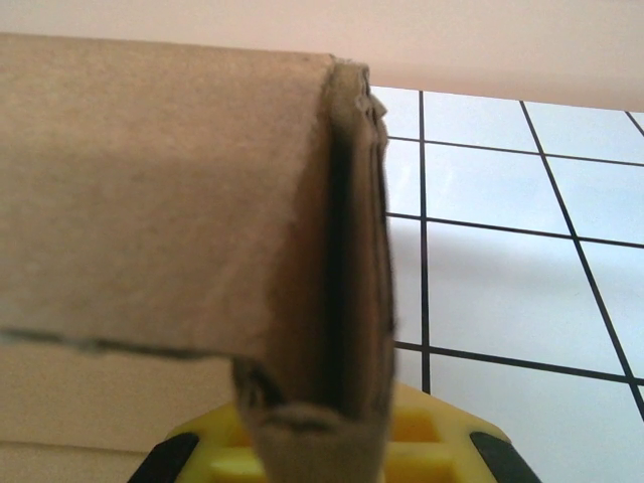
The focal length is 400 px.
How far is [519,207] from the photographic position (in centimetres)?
28.1

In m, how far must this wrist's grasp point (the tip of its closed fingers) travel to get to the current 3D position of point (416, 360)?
0.116

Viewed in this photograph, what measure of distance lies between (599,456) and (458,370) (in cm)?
6.4

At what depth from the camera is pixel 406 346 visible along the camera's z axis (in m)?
0.203

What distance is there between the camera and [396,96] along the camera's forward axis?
39.6cm

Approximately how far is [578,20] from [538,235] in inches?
9.24

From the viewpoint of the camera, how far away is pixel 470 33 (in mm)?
375

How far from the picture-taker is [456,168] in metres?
0.313

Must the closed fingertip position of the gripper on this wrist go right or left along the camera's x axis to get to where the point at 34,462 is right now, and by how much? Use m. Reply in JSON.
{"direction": "left", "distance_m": 0.118}

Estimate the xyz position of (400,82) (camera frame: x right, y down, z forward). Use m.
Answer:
(0.083, -0.170, 0.412)

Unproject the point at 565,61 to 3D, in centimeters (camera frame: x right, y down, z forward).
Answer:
(23.5, -17.7, 37.9)

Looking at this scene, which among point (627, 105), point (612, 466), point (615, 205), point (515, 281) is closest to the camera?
point (612, 466)

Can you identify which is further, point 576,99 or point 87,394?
point 576,99

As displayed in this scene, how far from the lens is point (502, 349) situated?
20.3cm

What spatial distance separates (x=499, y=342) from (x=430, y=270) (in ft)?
0.183

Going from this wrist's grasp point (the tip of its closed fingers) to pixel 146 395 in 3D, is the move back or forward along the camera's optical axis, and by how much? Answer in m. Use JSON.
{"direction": "forward", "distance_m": 0.085}

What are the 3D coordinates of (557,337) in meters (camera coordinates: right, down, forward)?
(0.125, 0.049, 0.209)

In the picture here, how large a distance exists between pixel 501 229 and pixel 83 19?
0.470m

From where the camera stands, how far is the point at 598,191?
296 mm

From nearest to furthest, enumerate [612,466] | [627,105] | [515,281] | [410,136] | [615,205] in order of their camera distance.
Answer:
[612,466] < [515,281] < [615,205] < [410,136] < [627,105]

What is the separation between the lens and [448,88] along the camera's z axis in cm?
40.8

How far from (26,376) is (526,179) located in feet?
1.112

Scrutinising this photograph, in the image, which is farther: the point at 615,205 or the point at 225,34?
the point at 225,34

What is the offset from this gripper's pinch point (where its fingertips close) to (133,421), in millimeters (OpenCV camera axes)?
(-84, 42, 78)

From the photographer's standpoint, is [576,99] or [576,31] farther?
[576,99]

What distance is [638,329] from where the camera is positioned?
213 millimetres

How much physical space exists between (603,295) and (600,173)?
133 mm
